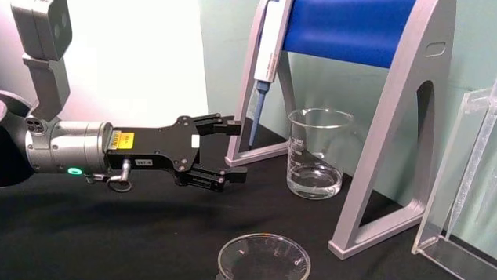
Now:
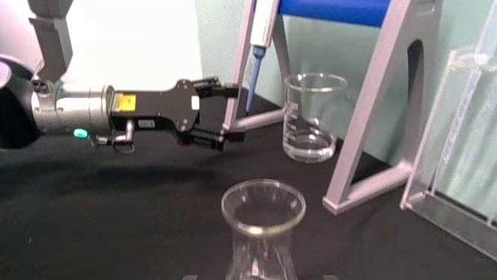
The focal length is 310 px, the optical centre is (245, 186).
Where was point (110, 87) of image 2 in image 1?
[107, 124]
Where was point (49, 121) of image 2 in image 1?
[43, 159]
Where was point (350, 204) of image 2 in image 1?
[358, 247]
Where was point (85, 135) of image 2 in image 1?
[79, 172]
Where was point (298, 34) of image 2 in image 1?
[303, 69]
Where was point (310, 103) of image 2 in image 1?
[315, 138]
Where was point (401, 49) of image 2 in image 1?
[411, 90]
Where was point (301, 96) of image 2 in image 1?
[306, 131]
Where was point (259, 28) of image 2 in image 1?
[263, 64]
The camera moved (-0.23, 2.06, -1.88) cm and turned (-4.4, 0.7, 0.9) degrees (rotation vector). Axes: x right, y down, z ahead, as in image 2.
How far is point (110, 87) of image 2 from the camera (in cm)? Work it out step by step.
Same point in image 1: (107, 124)
Lens distortion: small
Corrected for the turn = (107, 124) rotated by (4.4, -0.7, -0.9) degrees = (99, 101)
Disparity in y = 101 − 87 = 14 px
Pixels from centre = 101 − 186 = -85 px
Depth = (focal length × move down − pixels from centre × move ahead) / disparity = (310 × 2.06 − (-85) × (-1.88)) / 14 = (638.6 − 159.8) / 14 = 478.8 / 14 = 34.2 cm
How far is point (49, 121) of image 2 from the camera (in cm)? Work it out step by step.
Same point in image 1: (43, 159)
Lens distortion: small
Corrected for the turn = (43, 159) rotated by (4.4, -0.7, -0.9) degrees = (35, 138)
Disparity in y = 138 − 121 = 17 px
Pixels from centre = 138 − 186 = -48 px
Depth = (focal length × move down − pixels from centre × move ahead) / disparity = (310 × 2.06 − (-48) × (-1.88)) / 17 = (638.6 − 90.24) / 17 = 548.36 / 17 = 32.3 cm
